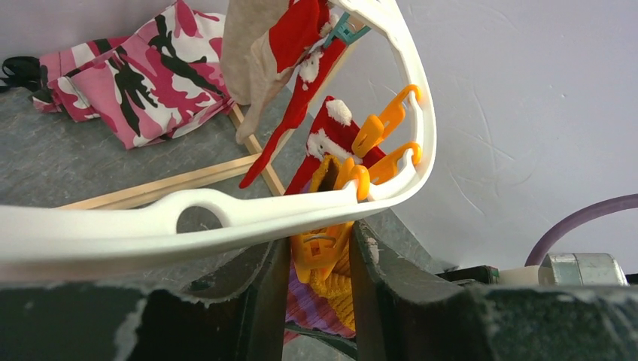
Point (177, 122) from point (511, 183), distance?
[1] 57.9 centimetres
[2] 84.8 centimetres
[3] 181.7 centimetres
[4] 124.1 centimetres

[1] 57.9 centimetres

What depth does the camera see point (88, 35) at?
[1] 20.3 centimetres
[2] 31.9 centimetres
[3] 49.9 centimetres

[3] 49.9 centimetres

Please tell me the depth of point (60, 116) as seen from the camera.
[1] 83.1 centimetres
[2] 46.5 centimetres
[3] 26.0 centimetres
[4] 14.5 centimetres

[2] 46.5 centimetres

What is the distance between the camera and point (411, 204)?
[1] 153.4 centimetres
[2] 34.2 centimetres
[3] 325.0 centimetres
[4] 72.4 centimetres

[4] 72.4 centimetres

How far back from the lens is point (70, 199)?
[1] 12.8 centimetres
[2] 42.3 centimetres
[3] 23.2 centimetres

[2] 42.3 centimetres

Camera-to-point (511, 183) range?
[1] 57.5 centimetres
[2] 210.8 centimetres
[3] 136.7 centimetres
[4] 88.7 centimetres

[1] 57.5 centimetres

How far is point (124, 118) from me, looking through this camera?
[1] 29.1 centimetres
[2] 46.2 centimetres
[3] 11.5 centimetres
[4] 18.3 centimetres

[2] 46.2 centimetres

